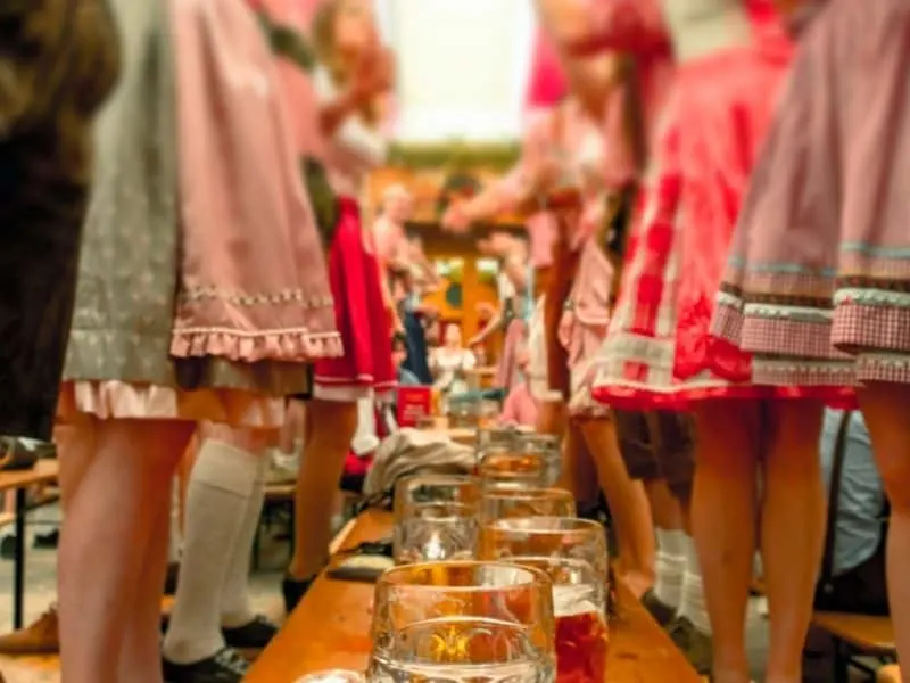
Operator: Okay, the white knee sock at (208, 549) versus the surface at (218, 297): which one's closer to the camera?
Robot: It's the surface at (218, 297).
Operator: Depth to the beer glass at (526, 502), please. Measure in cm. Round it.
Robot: 219 cm, roughly.
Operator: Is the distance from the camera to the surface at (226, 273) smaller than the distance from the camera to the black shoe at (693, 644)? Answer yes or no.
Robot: Yes
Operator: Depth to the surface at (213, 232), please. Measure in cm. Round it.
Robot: Depth: 175 cm.
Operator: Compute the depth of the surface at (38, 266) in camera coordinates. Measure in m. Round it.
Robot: About 1.66 m from the camera.
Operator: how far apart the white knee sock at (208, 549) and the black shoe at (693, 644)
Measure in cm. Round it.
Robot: 81 cm
